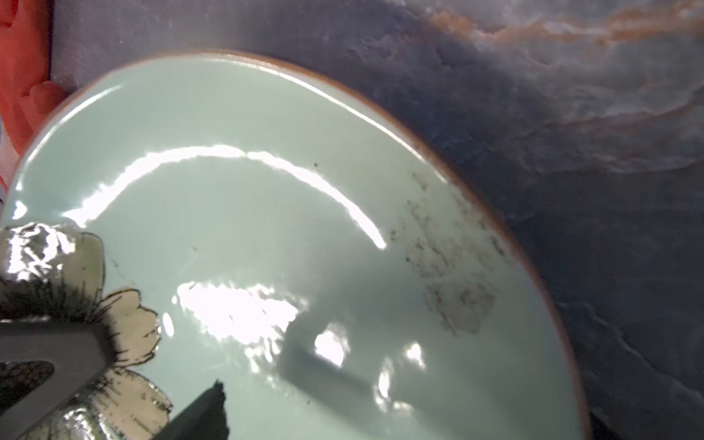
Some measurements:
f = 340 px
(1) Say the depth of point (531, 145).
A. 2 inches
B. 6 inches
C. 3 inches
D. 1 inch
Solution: C.
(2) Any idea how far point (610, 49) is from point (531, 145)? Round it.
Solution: 1 inch
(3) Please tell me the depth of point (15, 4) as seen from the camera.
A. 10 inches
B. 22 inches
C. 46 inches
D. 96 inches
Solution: A.
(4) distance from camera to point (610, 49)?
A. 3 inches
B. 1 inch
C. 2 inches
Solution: A.
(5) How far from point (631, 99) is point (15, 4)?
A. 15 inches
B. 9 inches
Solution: A.
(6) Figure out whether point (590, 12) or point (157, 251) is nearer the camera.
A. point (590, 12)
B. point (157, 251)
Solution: A.
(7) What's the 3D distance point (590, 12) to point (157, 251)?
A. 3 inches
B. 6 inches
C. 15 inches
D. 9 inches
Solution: B.
